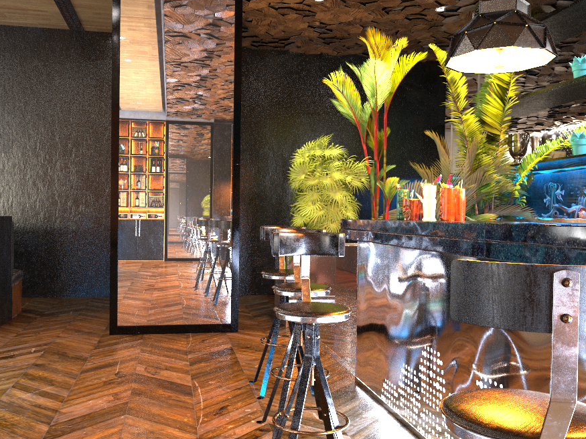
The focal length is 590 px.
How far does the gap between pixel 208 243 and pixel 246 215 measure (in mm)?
2849

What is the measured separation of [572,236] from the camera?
71.6 inches

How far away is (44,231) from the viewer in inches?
323

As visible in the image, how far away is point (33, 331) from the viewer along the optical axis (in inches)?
229

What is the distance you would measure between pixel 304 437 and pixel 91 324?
12.5 feet

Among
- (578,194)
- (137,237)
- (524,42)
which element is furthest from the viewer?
(578,194)

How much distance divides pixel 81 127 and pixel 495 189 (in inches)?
219

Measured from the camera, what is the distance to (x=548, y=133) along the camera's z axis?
709cm

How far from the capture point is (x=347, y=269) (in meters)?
6.45

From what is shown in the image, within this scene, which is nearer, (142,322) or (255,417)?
(255,417)

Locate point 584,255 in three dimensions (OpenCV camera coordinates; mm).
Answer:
(861, 108, 1763)

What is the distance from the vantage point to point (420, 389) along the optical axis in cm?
316

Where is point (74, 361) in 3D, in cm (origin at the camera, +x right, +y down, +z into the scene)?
(-173, 113, 467)

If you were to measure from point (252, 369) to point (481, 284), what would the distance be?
3744mm

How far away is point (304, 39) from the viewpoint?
8.29 metres

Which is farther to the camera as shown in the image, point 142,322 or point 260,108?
point 260,108

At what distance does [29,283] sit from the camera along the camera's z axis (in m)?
8.16

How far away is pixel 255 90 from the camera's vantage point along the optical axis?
877 centimetres

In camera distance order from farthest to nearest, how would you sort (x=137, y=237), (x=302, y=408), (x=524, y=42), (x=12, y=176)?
(x=12, y=176) → (x=137, y=237) → (x=524, y=42) → (x=302, y=408)

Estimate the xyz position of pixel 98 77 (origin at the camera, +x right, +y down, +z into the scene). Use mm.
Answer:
(-2724, -1986, 8320)

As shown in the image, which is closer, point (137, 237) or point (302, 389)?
point (302, 389)

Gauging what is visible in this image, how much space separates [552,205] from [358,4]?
3.16 meters

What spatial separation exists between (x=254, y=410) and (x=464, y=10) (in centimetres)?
549
